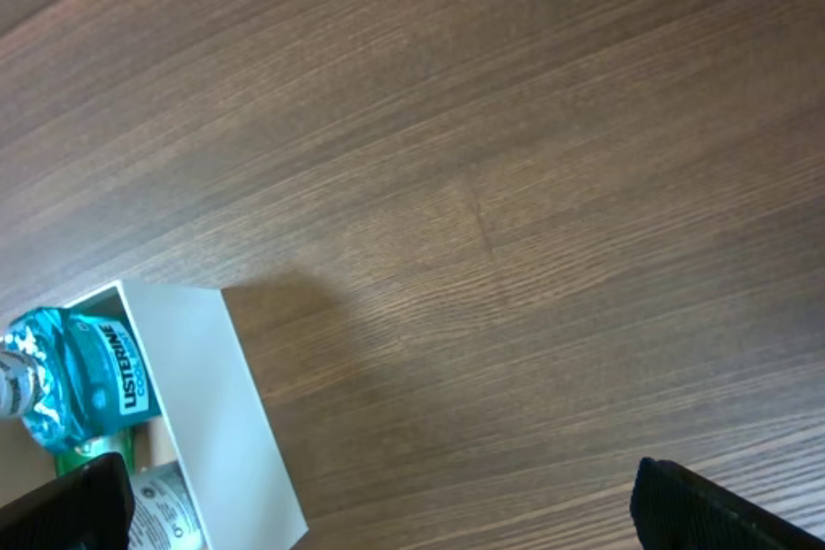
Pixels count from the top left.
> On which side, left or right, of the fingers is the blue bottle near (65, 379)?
left
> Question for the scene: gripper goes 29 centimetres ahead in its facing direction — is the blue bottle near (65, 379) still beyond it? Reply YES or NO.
NO
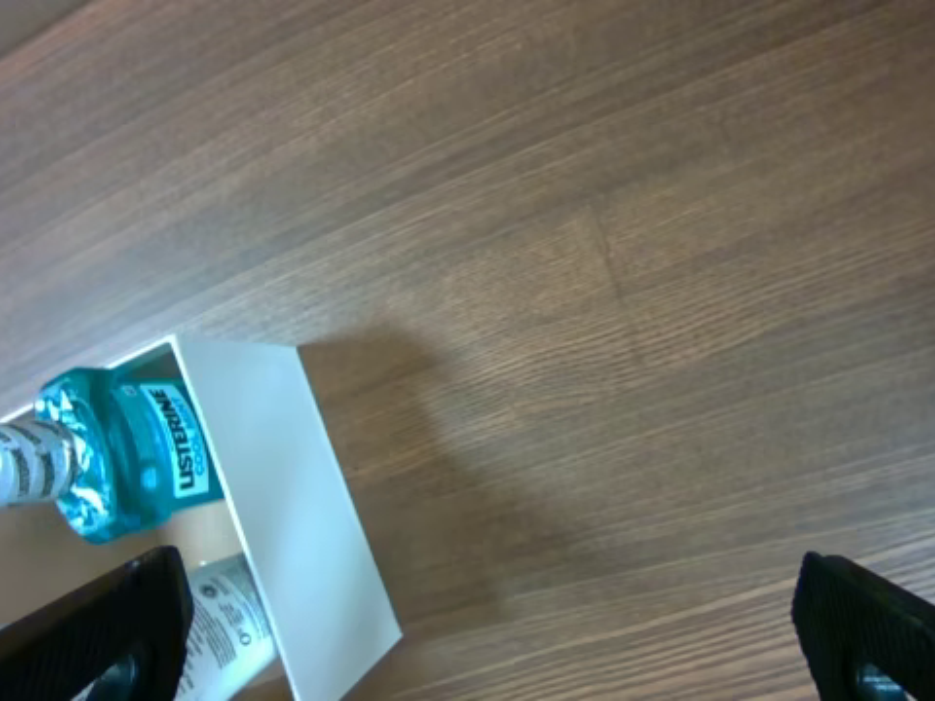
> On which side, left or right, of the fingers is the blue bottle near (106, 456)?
left
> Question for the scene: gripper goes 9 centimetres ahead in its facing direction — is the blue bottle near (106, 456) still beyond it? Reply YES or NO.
YES
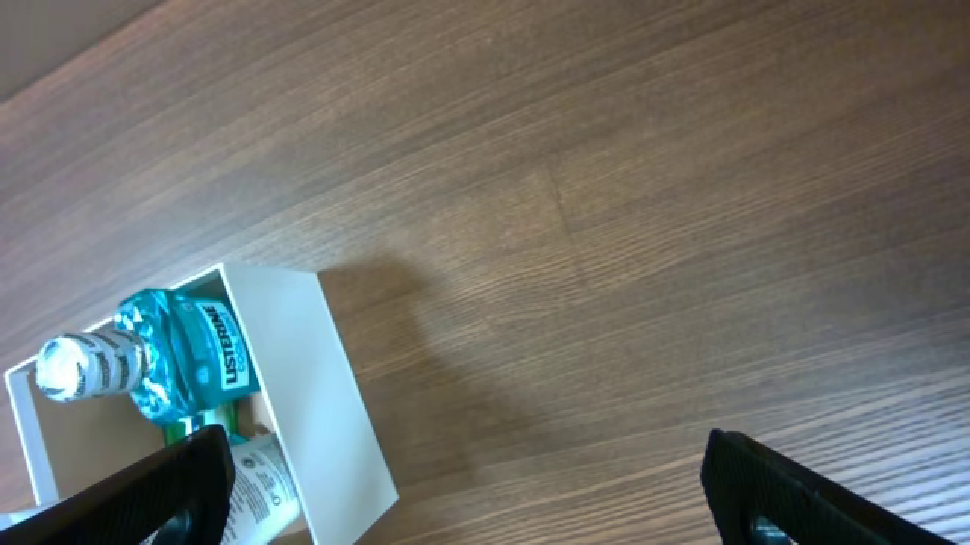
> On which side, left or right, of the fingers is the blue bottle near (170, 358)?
left
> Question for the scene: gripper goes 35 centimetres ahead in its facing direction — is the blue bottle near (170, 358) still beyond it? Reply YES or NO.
NO
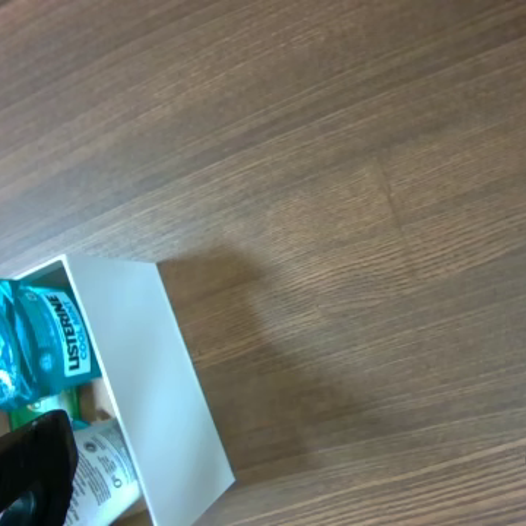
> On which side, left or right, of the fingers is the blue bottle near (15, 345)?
left
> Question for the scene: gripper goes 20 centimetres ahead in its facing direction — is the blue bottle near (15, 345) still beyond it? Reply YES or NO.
NO
